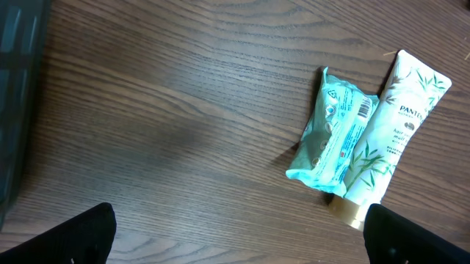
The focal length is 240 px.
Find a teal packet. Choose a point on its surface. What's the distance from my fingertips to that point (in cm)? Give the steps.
Where the fingertips would meet: at (233, 217), depth ≈ 9.5 cm
Teal packet: at (334, 132), depth ≈ 24.3 cm
Forward = object depth - fingertip depth = 24.3 - 9.5 = 14.8 cm
Right of the fingertips ≈ 10.1 cm
Down from the fingertips ≈ -3.4 cm
Straight-line distance = √(forward² + right² + down²) = √(14.8² + 10.1² + (-3.4)²) = 18.2 cm
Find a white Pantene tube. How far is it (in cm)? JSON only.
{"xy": [389, 132], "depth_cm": 26.7}
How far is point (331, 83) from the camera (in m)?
0.25
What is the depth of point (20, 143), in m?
0.20
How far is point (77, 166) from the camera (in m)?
0.23
